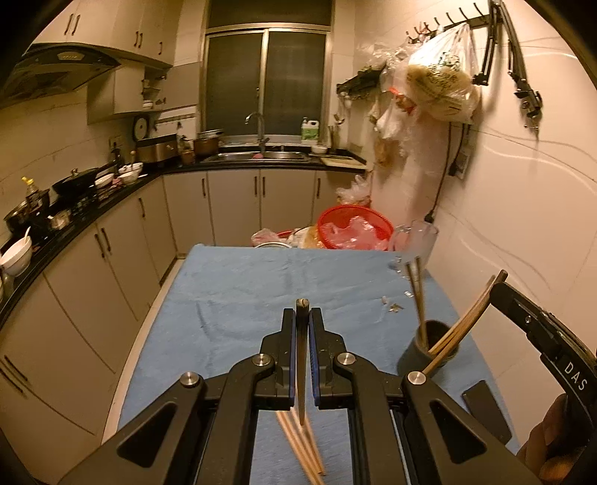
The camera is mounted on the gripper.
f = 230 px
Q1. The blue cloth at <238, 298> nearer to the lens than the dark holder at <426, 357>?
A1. no

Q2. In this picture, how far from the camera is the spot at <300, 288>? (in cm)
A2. Maybe 52.1 cm.

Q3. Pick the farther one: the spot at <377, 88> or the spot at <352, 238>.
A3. The spot at <377, 88> is more distant.

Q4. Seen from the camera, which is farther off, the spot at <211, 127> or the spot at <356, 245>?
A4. The spot at <211, 127> is the farther one.

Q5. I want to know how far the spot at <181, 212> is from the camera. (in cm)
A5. It's 152.9 cm away.

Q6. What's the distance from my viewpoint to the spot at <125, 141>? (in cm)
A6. Roughly 131.1 cm.

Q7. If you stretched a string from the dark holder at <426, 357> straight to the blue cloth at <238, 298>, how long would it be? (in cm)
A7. They're about 38.2 cm apart.

